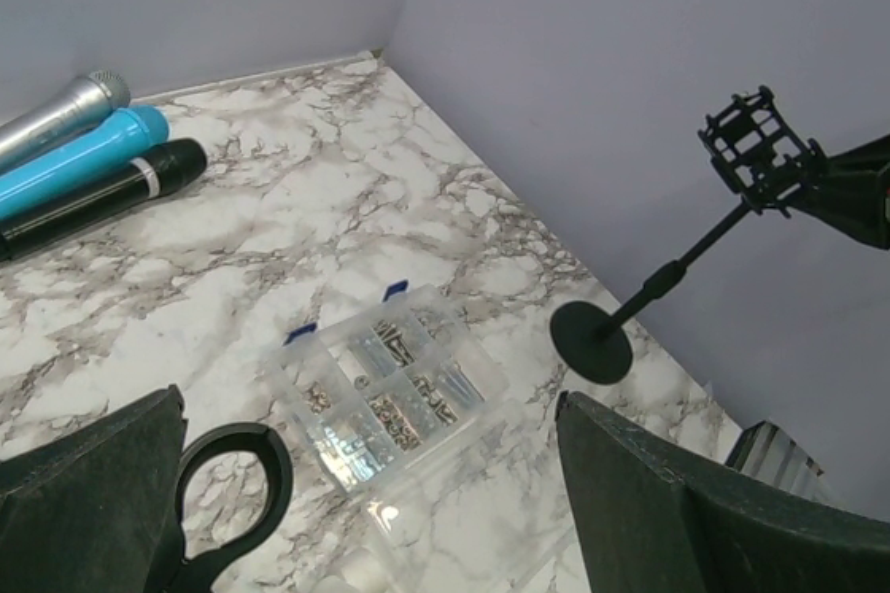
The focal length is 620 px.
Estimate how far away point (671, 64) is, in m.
0.697
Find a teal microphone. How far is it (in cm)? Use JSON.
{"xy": [134, 129], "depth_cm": 57.1}
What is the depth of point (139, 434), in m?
0.124
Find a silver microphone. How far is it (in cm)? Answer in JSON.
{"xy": [92, 97], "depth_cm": 57.6}
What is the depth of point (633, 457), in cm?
10.2
